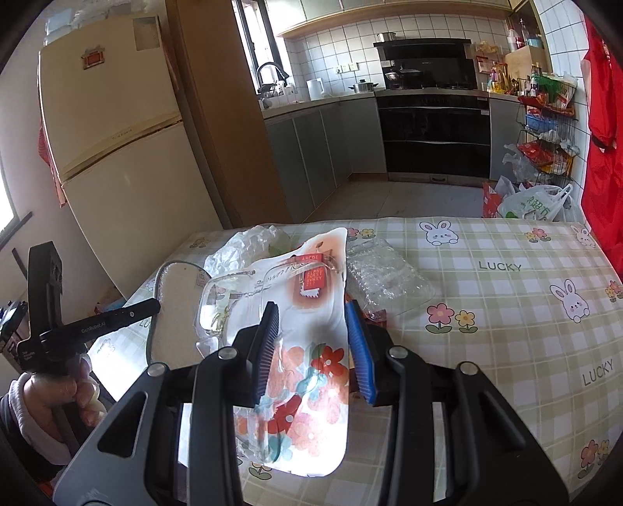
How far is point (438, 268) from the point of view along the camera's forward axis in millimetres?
374

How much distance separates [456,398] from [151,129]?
2.843ft

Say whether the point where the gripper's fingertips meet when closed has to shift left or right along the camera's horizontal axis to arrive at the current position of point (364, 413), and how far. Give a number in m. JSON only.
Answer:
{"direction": "right", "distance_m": 0.057}

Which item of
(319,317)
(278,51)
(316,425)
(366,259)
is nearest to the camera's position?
(316,425)

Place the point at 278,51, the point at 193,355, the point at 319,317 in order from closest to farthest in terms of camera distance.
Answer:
the point at 319,317 < the point at 193,355 < the point at 278,51

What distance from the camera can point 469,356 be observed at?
233 mm

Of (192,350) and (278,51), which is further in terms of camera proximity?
(278,51)

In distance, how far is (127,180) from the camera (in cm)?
53.6

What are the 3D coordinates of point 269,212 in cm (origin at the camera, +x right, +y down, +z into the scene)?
(-18.9, -16.3, 104.6)

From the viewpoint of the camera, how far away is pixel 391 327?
30.7cm

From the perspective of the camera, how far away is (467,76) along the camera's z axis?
4.422 feet

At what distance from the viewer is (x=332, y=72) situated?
2021 millimetres

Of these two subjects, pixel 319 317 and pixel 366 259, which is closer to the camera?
pixel 319 317

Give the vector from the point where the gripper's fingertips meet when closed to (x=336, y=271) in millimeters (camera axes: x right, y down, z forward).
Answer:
(14, -23, 21)

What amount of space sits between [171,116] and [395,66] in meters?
2.009

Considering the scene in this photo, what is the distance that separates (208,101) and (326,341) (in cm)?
87.6

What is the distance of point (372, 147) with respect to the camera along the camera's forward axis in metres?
1.855

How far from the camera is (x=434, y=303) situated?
320 millimetres

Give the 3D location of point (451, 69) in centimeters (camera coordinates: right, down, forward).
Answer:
(122.2, -157.9, 137.3)

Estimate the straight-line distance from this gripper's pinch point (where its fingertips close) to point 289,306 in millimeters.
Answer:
26

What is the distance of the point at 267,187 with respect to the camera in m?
1.014

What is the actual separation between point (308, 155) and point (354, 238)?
1.086m

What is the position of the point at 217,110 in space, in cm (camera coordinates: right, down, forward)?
(-34.3, -50.3, 71.5)

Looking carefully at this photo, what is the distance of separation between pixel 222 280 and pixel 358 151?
200.4cm

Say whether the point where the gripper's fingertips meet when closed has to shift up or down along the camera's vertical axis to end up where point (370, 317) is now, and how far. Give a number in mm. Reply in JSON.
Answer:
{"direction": "down", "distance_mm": 56}

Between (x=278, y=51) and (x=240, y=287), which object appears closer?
(x=240, y=287)

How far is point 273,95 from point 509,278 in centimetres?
227.6
